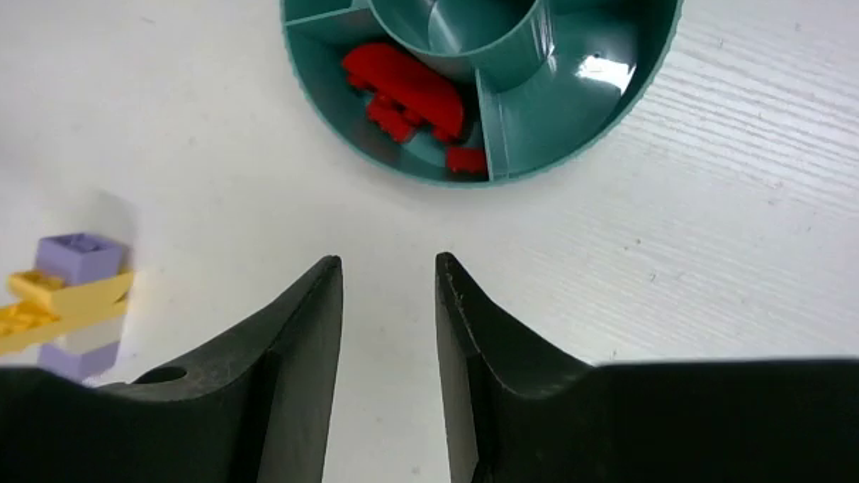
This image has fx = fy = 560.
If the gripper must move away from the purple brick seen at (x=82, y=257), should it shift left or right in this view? Right
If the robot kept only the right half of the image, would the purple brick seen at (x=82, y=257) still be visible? No
